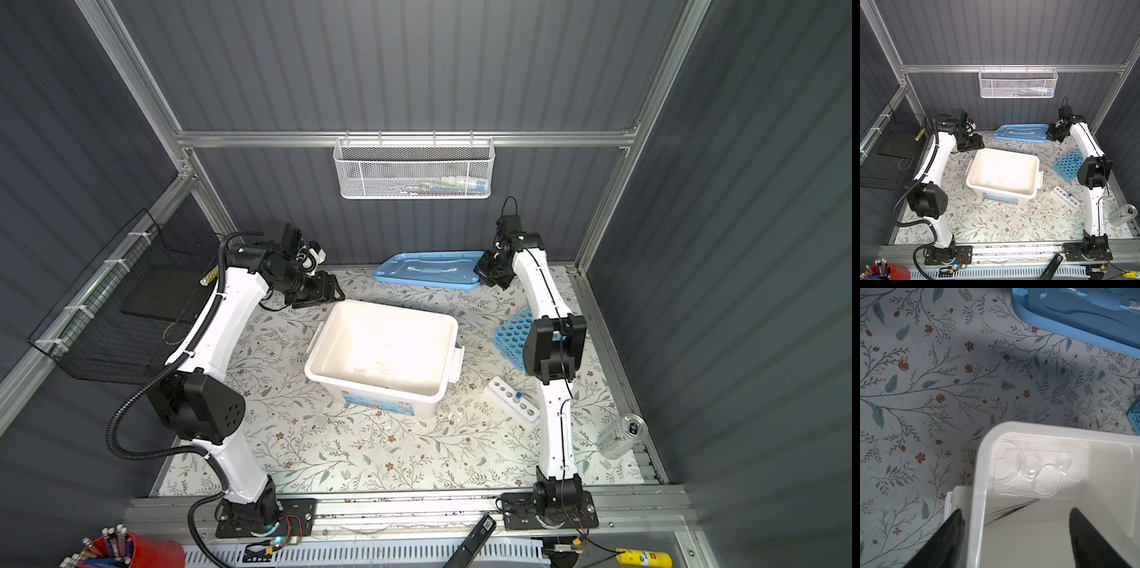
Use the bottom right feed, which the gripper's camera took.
Straight-line distance, gripper fingertips to the thin metal rod near (1012, 507)? -> 27.2 centimetres
